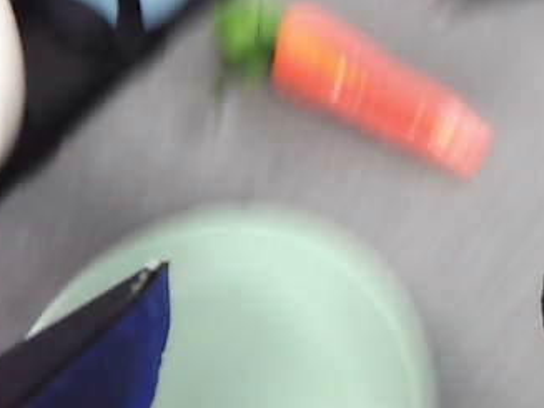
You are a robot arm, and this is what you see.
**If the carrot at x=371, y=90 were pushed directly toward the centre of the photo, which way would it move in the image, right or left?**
Left.

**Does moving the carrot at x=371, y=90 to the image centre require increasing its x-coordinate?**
No.

